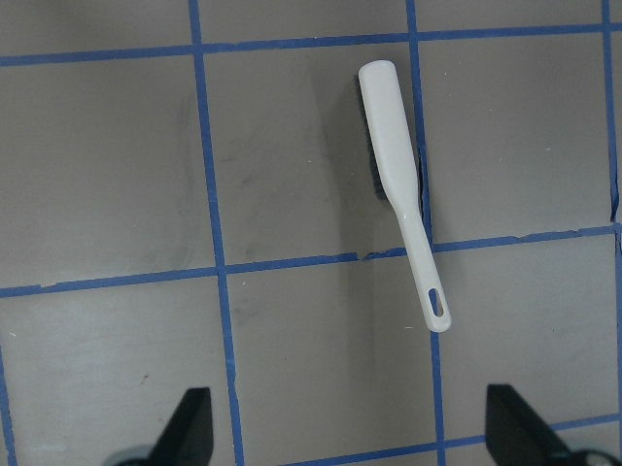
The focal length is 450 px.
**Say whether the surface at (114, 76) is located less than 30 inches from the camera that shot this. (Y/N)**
Y

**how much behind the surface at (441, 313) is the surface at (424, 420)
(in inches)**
3.4

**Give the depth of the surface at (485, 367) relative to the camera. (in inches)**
21.2

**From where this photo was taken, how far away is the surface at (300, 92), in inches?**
19.3

